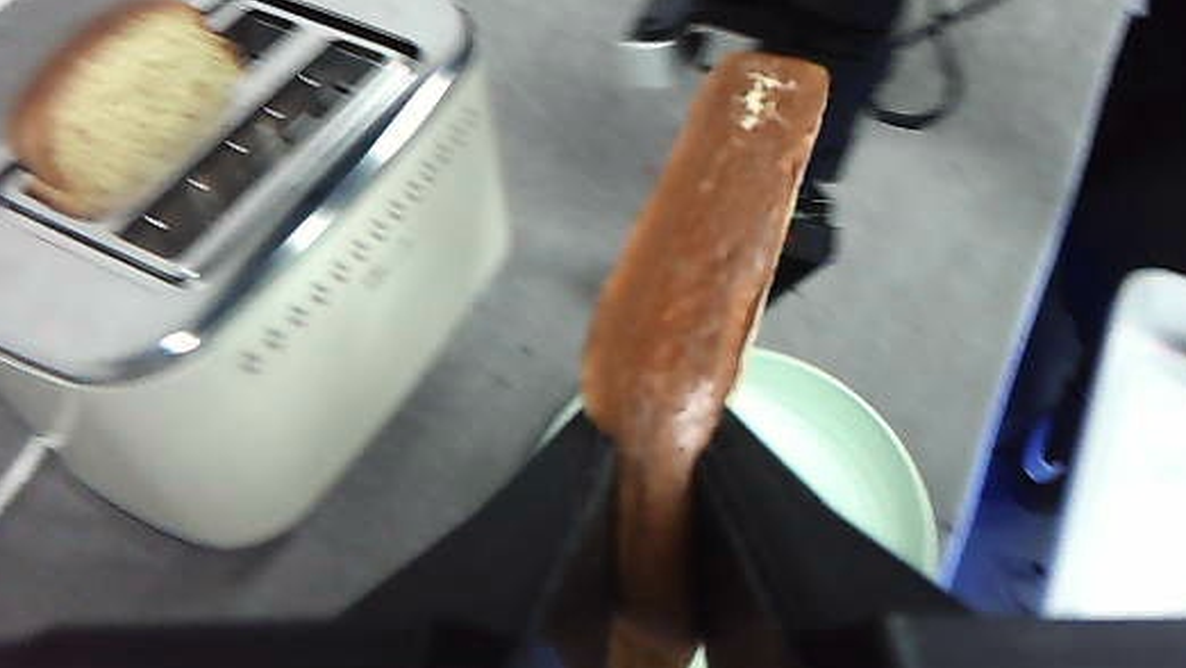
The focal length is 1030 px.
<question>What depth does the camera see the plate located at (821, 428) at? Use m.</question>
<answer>about 0.550 meters</answer>
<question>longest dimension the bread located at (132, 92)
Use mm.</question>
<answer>about 102 millimeters</answer>
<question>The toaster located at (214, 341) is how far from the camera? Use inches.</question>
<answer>about 15.7 inches</answer>
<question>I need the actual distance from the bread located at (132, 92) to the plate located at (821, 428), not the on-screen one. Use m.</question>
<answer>about 0.371 meters</answer>
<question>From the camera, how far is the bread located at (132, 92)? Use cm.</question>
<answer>about 45.0 centimeters</answer>
